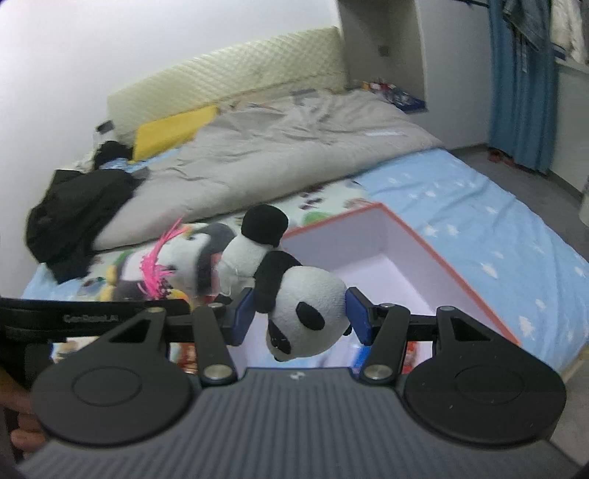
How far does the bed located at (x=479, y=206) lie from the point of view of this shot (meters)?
0.579 m.
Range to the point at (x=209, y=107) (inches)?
68.9 in.
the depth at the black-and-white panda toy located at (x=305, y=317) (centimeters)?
13.3 cm.
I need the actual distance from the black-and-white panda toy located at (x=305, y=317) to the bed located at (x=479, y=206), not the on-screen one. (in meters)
0.640 m.
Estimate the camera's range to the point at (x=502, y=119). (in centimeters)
167.8 cm.
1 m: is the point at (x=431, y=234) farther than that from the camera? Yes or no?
No.
